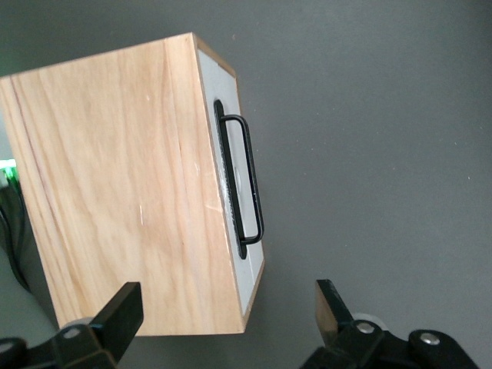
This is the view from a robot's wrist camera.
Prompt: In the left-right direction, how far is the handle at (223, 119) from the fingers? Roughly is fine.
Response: 2 centimetres to the left

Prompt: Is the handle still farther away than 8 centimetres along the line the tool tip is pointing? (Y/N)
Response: Y

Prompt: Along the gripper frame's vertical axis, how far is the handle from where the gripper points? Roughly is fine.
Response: 13 centimetres up

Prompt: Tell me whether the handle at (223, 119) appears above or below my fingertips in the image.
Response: above

